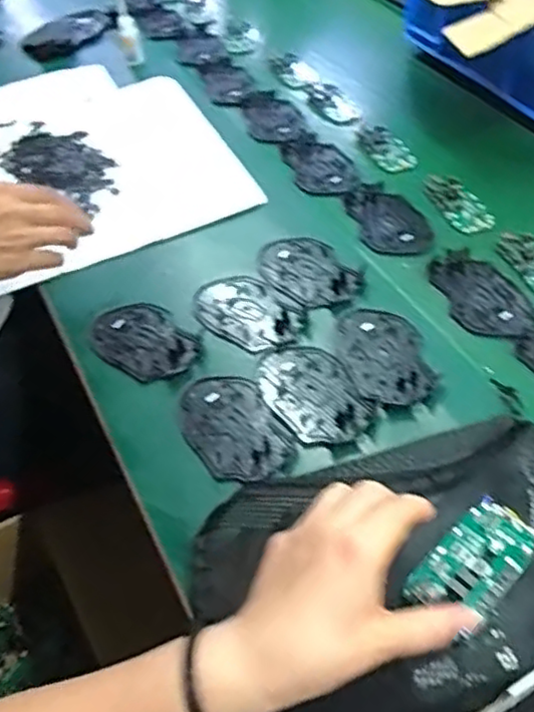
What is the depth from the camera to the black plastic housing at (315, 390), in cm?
56.6
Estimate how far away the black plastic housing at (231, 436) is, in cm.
55.1
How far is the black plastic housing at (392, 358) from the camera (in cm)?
58.9
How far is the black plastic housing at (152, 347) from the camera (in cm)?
61.7
